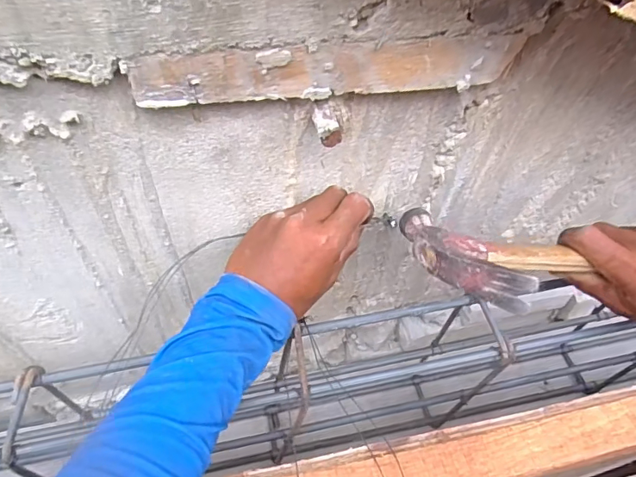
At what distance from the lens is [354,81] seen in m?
0.300

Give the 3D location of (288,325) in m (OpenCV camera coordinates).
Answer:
(-0.022, 0.063, 0.348)

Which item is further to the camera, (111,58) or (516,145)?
(516,145)

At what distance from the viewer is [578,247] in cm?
37.3

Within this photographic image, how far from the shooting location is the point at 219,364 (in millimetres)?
309

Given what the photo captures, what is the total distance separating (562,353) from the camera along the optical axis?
2.108 feet

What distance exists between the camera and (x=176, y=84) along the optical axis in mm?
270

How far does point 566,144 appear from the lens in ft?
1.350

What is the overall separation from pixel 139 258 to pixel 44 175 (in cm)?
10.9

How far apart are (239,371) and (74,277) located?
17.2 cm

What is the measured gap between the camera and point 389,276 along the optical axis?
54.0cm

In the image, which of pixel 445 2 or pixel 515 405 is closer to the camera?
pixel 445 2

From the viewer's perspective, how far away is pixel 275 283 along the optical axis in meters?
0.345

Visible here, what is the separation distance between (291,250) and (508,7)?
0.201 meters

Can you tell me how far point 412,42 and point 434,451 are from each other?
26.4 centimetres

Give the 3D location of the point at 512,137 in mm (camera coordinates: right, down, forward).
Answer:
(159, -83, 392)

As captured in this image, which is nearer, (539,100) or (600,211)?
(539,100)

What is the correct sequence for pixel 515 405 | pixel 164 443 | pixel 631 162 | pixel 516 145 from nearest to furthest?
pixel 164 443
pixel 516 145
pixel 631 162
pixel 515 405

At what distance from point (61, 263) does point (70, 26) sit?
0.203 m

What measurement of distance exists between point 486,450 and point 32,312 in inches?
14.88

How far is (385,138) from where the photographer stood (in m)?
0.363

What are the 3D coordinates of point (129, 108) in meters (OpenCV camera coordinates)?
(-0.110, -0.077, 0.281)

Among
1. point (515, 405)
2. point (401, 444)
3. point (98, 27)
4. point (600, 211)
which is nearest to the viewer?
point (98, 27)
